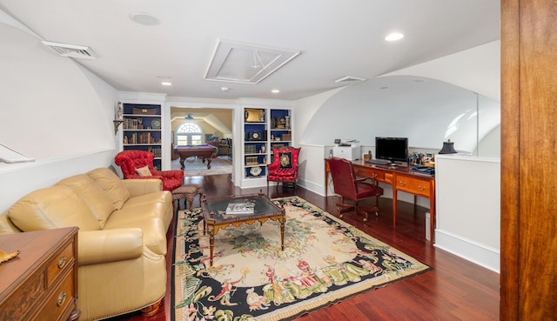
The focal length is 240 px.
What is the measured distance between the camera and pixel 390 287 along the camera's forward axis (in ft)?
6.78

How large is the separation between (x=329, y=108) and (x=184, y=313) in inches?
178

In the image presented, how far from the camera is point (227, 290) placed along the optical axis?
205 cm

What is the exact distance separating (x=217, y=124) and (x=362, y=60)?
11.8 meters

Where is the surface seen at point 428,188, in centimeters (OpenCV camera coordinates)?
(180, 33, 293)

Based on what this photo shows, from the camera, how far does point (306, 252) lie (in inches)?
105

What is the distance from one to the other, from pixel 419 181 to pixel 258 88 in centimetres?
315

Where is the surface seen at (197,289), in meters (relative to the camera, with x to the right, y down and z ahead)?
(-0.69, 1.10, 2.08)

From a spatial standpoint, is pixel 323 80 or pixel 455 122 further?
pixel 455 122

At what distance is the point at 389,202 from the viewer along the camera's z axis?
4.48 m

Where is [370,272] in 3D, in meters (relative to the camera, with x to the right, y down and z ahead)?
(0.85, 1.04, 2.26)

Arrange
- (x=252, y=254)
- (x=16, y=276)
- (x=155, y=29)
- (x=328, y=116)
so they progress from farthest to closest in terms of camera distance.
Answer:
(x=328, y=116)
(x=252, y=254)
(x=155, y=29)
(x=16, y=276)

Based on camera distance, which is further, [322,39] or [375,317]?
[322,39]

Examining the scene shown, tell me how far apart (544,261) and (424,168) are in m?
2.68

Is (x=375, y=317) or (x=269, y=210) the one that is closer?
(x=375, y=317)

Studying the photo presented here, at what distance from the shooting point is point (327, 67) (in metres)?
3.34

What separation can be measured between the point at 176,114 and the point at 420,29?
11.4 metres

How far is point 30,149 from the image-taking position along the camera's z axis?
9.07 feet

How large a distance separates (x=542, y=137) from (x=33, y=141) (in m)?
4.16

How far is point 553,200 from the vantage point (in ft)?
2.28

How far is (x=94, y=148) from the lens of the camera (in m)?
3.94

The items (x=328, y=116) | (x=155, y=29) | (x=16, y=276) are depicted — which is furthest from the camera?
(x=328, y=116)

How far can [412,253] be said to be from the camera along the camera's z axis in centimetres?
262
